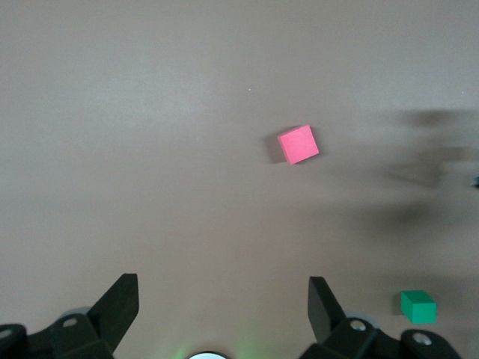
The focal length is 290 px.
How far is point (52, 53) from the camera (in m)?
0.593
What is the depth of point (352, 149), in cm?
60.9
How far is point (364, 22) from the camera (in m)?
0.565
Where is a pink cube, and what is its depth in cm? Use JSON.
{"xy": [297, 143], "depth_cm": 56.2}
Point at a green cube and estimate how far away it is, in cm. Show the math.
Position in the image: (418, 307)
Edges: (418, 290), (418, 324)
Size in the image = 324 - 290 = 34 px
Real size ~ 7.0 cm
Depth = focal length * real size / size in the image = 290 * 7.0 / 34 = 59.7 cm
